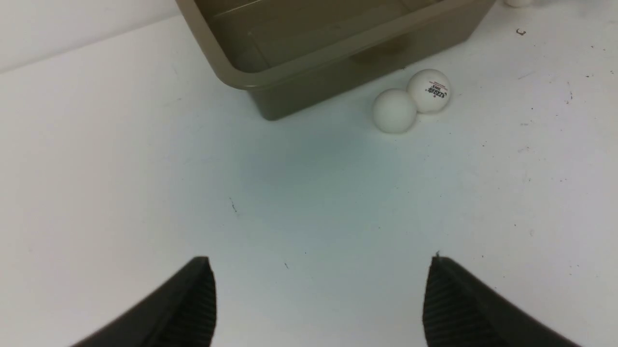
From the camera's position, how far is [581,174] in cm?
38.4

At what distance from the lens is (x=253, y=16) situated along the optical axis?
49.9cm

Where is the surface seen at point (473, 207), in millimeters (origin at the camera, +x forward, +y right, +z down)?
(370, 137, 25)

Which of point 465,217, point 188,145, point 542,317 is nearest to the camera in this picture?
point 542,317

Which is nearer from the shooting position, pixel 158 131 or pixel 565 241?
pixel 565 241

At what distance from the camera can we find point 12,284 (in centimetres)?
34.8

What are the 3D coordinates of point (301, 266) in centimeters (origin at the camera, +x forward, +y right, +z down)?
(34.9, -0.8, 7.0)

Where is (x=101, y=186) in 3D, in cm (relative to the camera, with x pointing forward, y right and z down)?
(39.2, -18.8, 0.7)

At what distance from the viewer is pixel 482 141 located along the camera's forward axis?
0.404 metres

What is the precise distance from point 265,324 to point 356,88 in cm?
24.4

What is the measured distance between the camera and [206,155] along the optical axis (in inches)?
15.98

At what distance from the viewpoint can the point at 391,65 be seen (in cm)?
42.4

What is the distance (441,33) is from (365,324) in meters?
0.269

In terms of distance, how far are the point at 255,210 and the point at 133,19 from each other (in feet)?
0.923

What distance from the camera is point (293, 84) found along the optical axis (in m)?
0.362

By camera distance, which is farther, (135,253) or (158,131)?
(158,131)

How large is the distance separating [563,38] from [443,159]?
21.3cm

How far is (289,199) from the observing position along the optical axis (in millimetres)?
380

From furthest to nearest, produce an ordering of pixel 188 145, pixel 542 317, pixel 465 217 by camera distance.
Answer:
pixel 188 145 > pixel 465 217 > pixel 542 317

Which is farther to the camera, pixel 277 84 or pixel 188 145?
pixel 188 145

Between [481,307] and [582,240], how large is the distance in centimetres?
32.3

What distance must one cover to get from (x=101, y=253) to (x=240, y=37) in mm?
268

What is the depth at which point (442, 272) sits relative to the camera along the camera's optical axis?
0.343ft
